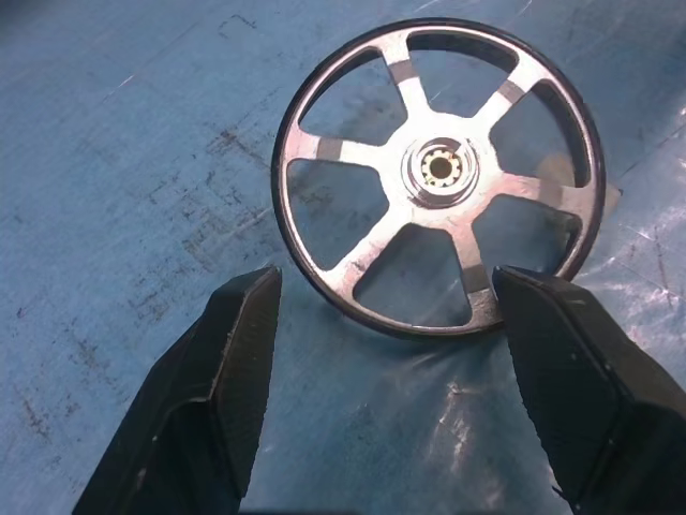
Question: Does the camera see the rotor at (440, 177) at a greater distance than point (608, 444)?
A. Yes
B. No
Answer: A. Yes

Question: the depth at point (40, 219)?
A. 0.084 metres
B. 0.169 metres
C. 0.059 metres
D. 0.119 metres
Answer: B. 0.169 metres

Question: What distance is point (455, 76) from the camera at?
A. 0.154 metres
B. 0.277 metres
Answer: A. 0.154 metres

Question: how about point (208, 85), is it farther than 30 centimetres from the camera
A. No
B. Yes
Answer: A. No

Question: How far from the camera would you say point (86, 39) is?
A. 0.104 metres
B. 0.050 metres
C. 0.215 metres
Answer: C. 0.215 metres

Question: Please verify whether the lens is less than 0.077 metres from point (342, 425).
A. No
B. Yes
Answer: A. No

